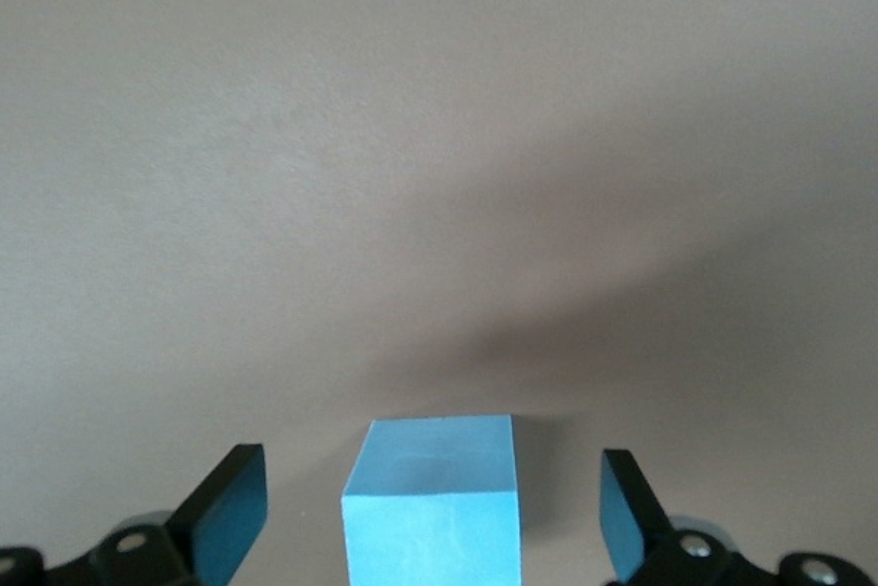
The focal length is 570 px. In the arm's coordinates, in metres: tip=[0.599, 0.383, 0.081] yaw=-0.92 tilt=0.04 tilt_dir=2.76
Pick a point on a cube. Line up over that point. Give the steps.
Cube: at (433, 512)
Spot straight below the gripper: (456, 362)
Error right in the picture ~ -0.005 m
Error up in the picture ~ -0.031 m
Picture right, in the arm's axes = (cos(yaw), sin(yaw)) = (cos(-0.92), sin(-0.92)) = (0.606, -0.796)
Picture up, in the arm's axes = (-sin(yaw), cos(yaw)) = (0.796, 0.606)
Move = error right * picture right + error up * picture up = -0.005 * (0.606, -0.796) + (-0.031) * (0.796, 0.606) = (-0.028, -0.015) m
Goal = tip + move = (0.599, 0.383) + (-0.028, -0.015) = (0.571, 0.368) m
Distance to move = sqrt((-0.028)**2 + (-0.015)**2) = 0.032 m
Already lined up (within 0.02 m)? 0.032 >= 0.02, so no
